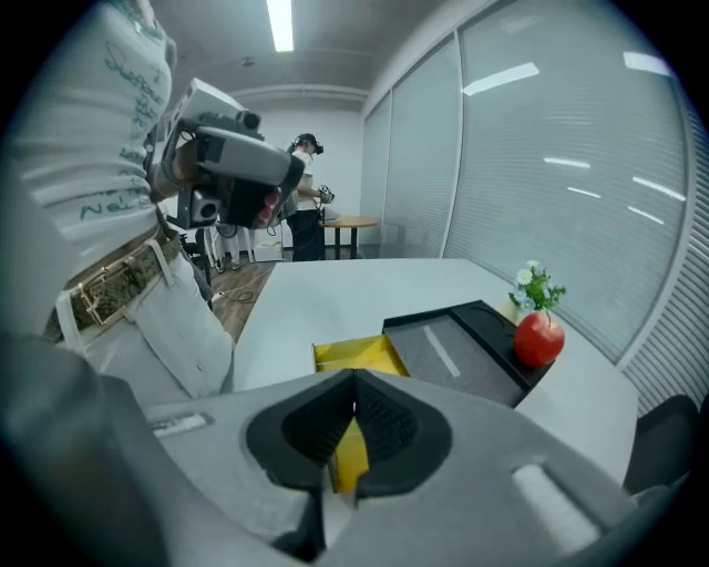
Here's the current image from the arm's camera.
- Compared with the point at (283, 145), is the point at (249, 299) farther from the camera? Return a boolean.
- False
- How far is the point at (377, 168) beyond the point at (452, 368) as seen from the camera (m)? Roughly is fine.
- ~1.8m
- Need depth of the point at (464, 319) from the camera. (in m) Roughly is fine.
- ~0.3m
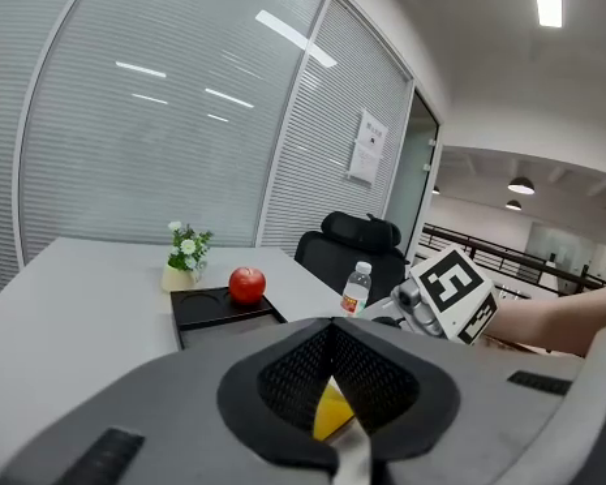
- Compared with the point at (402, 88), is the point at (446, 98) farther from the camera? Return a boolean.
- True
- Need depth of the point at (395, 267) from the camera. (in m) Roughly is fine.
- ~0.9m
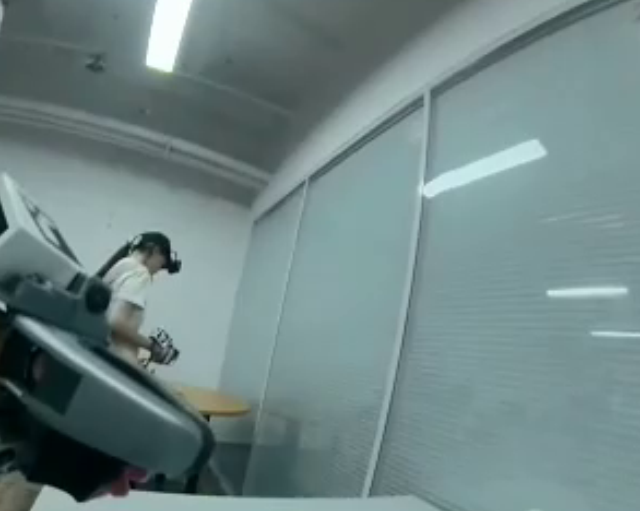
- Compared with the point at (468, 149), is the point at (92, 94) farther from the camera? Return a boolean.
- True
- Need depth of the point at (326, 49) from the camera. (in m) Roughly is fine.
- ~2.8m
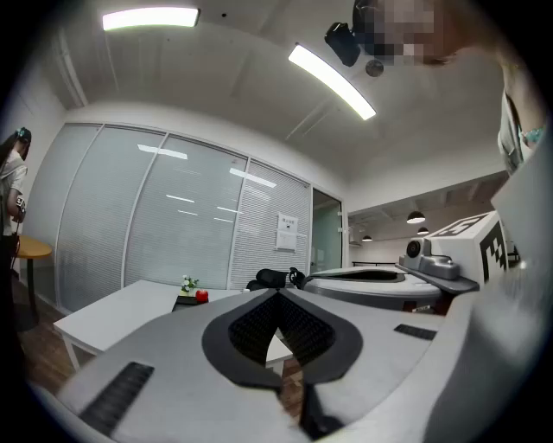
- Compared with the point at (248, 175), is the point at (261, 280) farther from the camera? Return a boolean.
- False
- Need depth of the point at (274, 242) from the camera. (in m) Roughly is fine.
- ~1.7m
